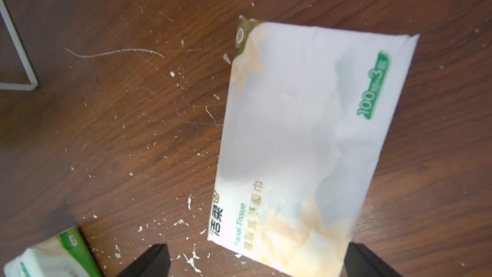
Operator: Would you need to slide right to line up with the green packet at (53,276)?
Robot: No
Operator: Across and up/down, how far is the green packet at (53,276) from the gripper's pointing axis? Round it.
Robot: Left 25 centimeters; down 16 centimeters
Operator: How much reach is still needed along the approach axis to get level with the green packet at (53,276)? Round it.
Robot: About 8 centimeters
